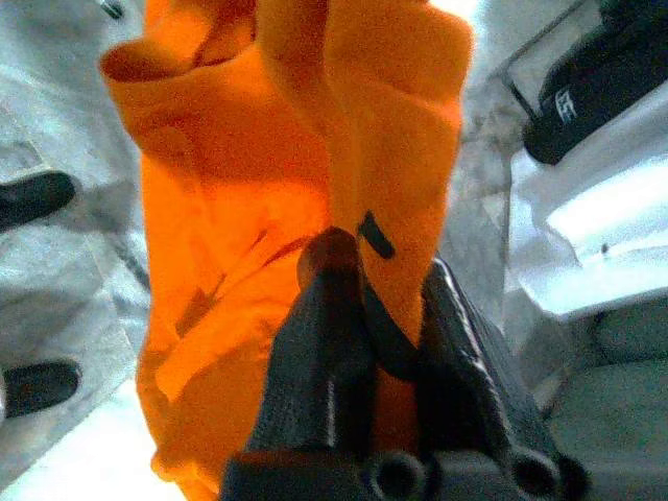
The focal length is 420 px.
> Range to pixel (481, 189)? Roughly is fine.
Seen from the camera, pixel (481, 189) lies at a depth of 1014 millimetres.
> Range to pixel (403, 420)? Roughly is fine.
Seen from the camera, pixel (403, 420) lies at a depth of 60 millimetres.
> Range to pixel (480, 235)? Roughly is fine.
Seen from the camera, pixel (480, 235) lies at a depth of 985 millimetres.
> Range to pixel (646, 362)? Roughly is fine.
Seen from the camera, pixel (646, 362) lies at a depth of 861 millimetres.
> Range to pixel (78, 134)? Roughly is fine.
Seen from the camera, pixel (78, 134) lies at a depth of 719 millimetres.
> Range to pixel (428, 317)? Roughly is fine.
Seen from the camera, pixel (428, 317) lies at a depth of 62 millimetres.
